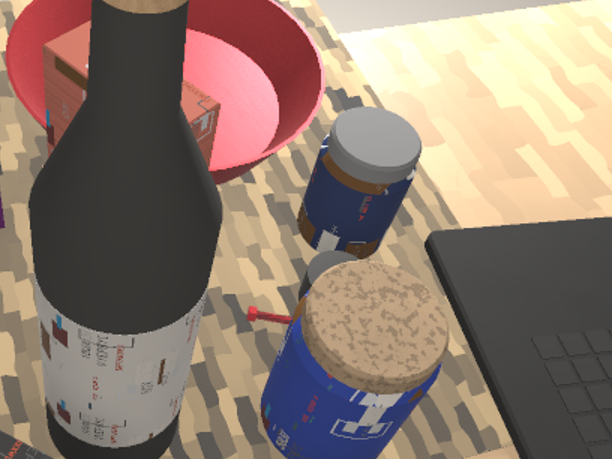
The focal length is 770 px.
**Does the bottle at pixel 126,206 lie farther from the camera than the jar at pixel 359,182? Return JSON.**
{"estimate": false}

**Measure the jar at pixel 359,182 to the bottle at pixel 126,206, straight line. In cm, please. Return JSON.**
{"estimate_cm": 24.8}

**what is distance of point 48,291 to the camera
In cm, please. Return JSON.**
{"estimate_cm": 29.6}

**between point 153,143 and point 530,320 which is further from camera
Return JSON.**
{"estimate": "point 530,320"}

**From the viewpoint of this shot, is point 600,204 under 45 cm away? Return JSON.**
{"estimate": false}

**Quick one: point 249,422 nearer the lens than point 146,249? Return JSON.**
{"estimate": false}

